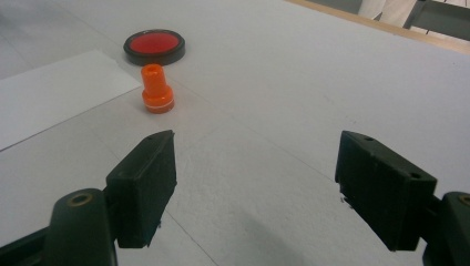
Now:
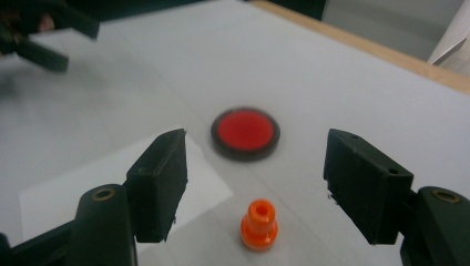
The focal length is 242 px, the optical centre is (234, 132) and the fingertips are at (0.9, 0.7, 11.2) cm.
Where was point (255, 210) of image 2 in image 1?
[146, 69]
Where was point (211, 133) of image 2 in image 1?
[122, 46]
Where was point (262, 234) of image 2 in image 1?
[157, 92]
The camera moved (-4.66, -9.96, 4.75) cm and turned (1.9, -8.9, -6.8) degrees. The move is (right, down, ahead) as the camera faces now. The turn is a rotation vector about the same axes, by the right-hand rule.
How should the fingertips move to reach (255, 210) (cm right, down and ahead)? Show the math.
Same point in image 1: (146, 69)
Lens distortion: small
Without the rotation = (146, 69) rotated by (-1.9, 8.9, 6.8) degrees = (194, 73)
Disparity in y = 73 - 210 = -137 px
Pixels from centre = 73 - 132 = -59 px
Depth = (focal length · move down - pixels from centre · move ahead) / disparity = (242 · (-9.96) - (-59) · 4.75) / (-137) = (-2410.32 - (-280.25)) / (-137) = -2130.07 / (-137) = 15.5 cm
Right of the camera = (x - centre x) · depth / focal length = (255 - 234) · 15.5 / 242 = 1.3 cm
Down from the camera = (y - centre y) · depth / focal length = (210 - 132) · 15.5 / 242 = 5.0 cm
From the fingertips = (right, down, depth) - fingertips = (1.3, 5.0, 15.5) - (0.9, 0.7, 11.2) = (0.4, 4.3, 4.3) cm
Between the fingers? no
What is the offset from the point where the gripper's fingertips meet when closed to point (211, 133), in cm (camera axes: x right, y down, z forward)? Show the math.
Same point in image 1: (122, 46)
Lens distortion: small
Without the rotation = (122, 46) rotated by (-1.9, 8.9, 6.8) degrees = (175, 50)
Disparity in y = 50 - 133 = -83 px
Pixels from centre = 50 - 132 = -82 px
Depth = (focal length · move down - pixels from centre · move ahead) / disparity = (242 · (-9.96) - (-82) · 4.75) / (-83) = (-2410.32 - (-389.5)) / (-83) = -2020.82 / (-83) = 24.3 cm
Right of the camera = (x - centre x) · depth / focal length = (211 - 234) · 24.3 / 242 = -2.3 cm
Down from the camera = (y - centre y) · depth / focal length = (133 - 132) · 24.3 / 242 = 0.1 cm
From the fingertips = (right, down, depth) - fingertips = (-2.3, 0.1, 24.3) - (0.9, 0.7, 11.2) = (-3.2, -0.6, 13.1) cm
Between the fingers? no
